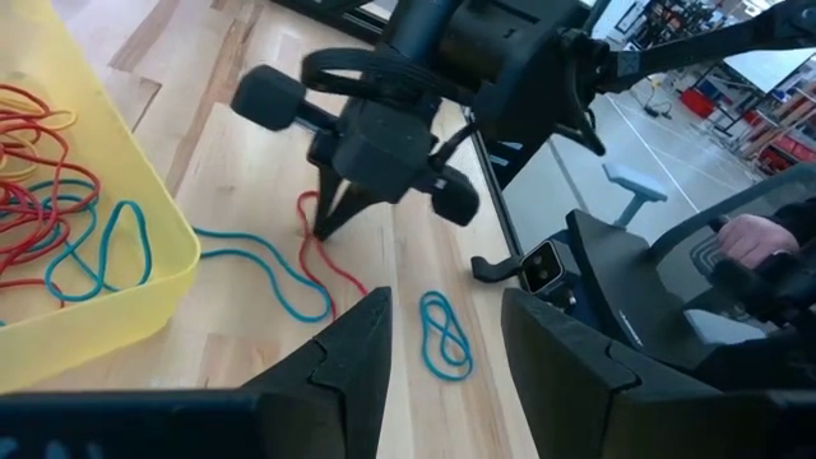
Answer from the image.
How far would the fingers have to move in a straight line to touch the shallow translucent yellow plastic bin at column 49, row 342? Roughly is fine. 7 in
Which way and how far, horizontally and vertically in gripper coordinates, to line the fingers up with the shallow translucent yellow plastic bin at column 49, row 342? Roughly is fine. left 7 in / down 2 in
